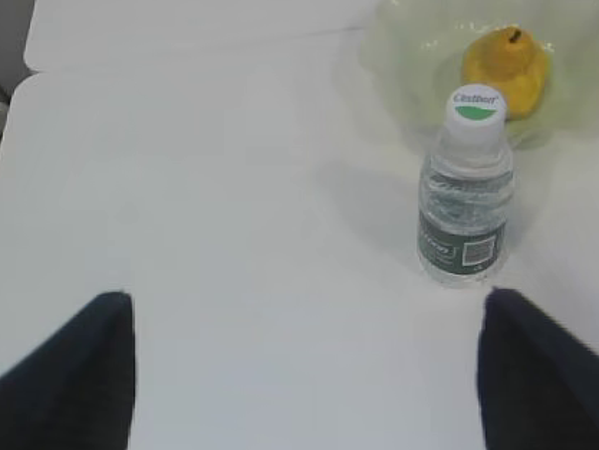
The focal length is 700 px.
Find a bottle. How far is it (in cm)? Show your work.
Pixel: (469, 178)
Opposite edges: (420, 183), (513, 186)
Size in pixels = sqrt((513 - 420)**2 + (186 - 183)**2) = 93 px
Actual size ~ 5.6 cm
Depth = focal length * actual size / size in pixels = 700 * 5.6 / 93 = 42.2 cm
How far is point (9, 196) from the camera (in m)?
0.625
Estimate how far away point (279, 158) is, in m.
0.608
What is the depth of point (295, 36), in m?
0.694
